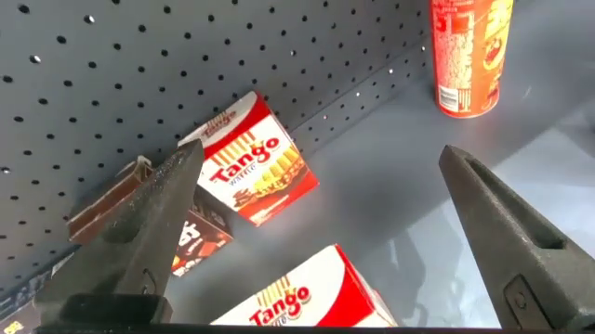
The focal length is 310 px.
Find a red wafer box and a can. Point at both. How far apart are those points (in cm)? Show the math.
Red wafer box: at (257, 175), depth ≈ 33.2 cm
Can: at (469, 21), depth ≈ 25.9 cm
Gap across the image ≈ 23.1 cm
Depth gap = 33.2 - 25.9 = 7.3 cm
Total distance = sqrt(gap across the image^2 + depth gap^2) = sqrt(23.1^2 + 7.3^2) = 24.2 cm
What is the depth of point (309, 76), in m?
0.340
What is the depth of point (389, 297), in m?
0.290
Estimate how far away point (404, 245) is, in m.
0.309
